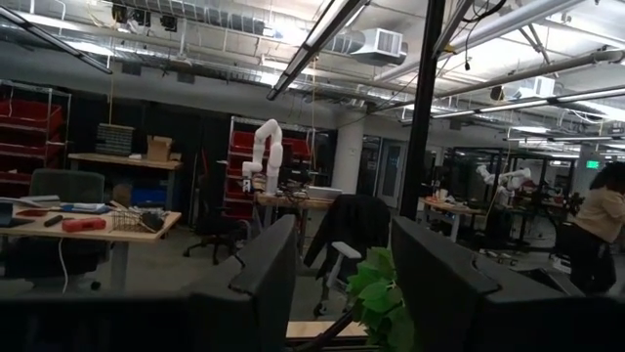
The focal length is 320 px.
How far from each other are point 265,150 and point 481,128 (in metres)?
4.470

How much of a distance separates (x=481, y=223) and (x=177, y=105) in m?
5.059

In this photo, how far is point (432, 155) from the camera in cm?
544.0

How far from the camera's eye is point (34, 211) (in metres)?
1.937

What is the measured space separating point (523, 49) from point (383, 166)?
2574mm

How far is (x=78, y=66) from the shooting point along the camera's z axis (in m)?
4.352

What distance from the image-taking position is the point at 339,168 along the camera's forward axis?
542.2 cm

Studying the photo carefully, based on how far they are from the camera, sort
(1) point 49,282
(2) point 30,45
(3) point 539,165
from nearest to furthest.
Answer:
(1) point 49,282 → (2) point 30,45 → (3) point 539,165

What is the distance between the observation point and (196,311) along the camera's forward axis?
1.49 inches

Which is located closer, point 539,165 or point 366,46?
point 366,46

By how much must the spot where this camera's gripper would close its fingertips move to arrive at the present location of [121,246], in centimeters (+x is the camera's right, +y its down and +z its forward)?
(-139.5, 46.9, 214.2)

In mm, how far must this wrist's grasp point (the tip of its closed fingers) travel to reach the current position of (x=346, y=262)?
2244

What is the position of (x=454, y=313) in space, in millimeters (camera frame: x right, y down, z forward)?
(30, 29, 67)

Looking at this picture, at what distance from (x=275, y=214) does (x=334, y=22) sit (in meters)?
1.598

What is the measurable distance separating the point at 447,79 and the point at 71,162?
17.606 ft

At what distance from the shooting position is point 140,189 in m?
4.155

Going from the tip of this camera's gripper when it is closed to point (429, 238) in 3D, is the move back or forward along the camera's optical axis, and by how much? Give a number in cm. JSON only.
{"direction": "back", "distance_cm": 2.4}

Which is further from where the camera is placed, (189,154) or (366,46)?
(189,154)

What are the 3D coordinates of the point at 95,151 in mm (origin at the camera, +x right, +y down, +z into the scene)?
(-2869, -362, 4097)

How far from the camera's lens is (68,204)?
214.7 centimetres

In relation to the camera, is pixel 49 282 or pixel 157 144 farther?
pixel 157 144

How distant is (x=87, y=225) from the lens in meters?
1.823

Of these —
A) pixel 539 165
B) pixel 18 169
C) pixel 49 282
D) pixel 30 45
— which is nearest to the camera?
pixel 49 282

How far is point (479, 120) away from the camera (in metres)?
5.502

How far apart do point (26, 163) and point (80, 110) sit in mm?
883

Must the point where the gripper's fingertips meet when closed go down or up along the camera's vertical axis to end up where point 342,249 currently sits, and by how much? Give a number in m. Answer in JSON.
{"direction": "down", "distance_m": 0.459}

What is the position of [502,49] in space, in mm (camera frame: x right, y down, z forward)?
(2381, -1638, 3967)
